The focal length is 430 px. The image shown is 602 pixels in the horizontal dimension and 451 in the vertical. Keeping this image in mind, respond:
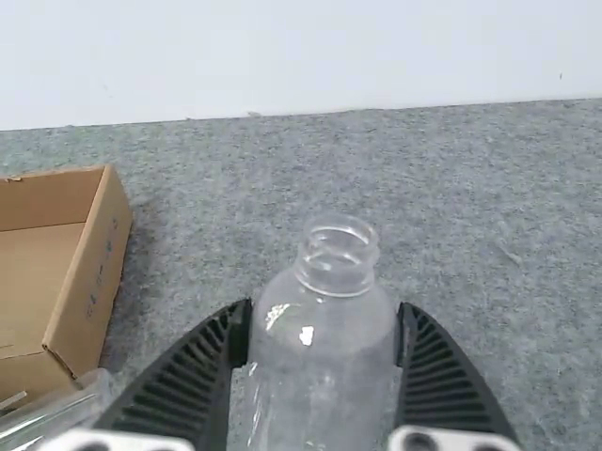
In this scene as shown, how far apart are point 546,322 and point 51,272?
30.0 centimetres

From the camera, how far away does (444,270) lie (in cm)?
26.0

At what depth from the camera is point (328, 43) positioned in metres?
0.337

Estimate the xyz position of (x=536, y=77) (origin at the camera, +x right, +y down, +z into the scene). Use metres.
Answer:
(0.196, -0.120, 0.350)

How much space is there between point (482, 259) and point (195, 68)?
265mm

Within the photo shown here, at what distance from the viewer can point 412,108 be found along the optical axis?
0.364 m

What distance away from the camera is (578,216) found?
27.2 cm

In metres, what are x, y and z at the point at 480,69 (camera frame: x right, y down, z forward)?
(0.148, -0.125, 0.347)

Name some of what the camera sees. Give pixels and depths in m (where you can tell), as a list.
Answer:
- clear open-necked bottle [325,330]
- box [55,262]: 0.285 m

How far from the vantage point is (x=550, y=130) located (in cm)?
32.7

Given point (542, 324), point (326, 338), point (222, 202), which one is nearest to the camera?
point (326, 338)

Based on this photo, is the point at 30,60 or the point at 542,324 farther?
the point at 30,60

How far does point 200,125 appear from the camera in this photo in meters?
0.378

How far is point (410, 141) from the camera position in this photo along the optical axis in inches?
13.23

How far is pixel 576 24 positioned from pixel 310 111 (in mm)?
212

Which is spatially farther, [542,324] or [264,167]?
[264,167]

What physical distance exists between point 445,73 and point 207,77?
0.646 ft

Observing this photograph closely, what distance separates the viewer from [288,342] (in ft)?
0.382
